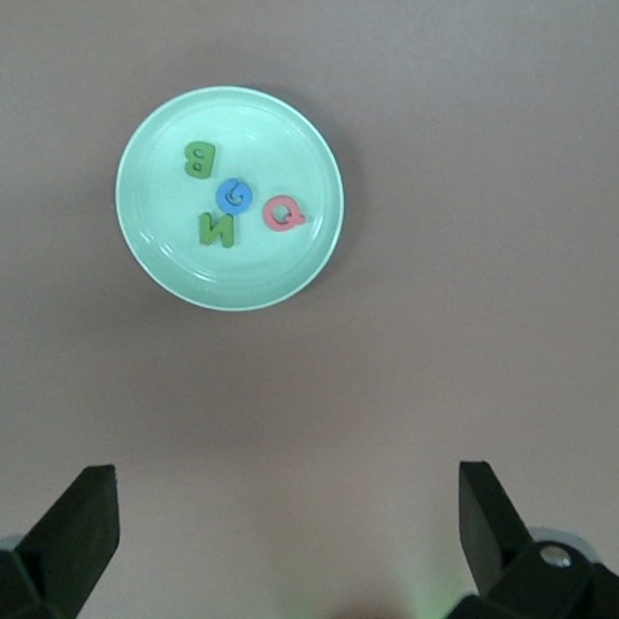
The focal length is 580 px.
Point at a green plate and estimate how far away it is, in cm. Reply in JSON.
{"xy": [228, 178], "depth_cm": 51.9}
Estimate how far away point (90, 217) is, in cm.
53.4
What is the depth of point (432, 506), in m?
0.622
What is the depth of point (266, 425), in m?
0.595
